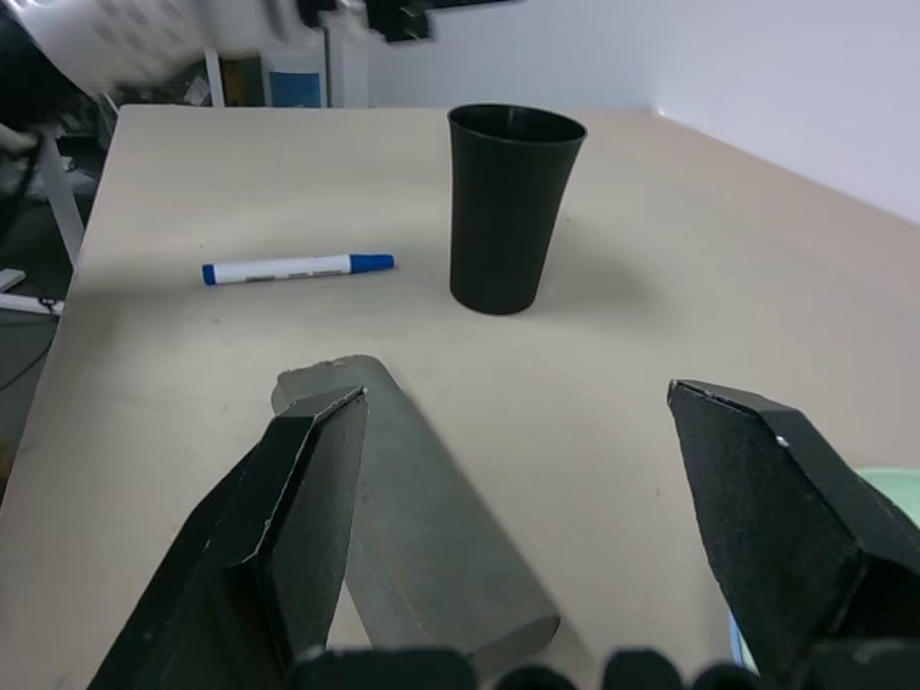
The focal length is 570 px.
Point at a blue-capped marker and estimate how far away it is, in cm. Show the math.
Position in the image: (314, 266)
Edges: (203, 275), (394, 260)
Apparent span = sqrt((394 - 203)**2 + (275 - 260)**2) = 192 px
True span ~ 12.3 cm
Depth = focal length * true span / apparent span = 570 * 12.3 / 192 = 36.5 cm
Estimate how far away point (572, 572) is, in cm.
22.2
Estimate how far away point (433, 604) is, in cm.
18.1
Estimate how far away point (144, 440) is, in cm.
25.5
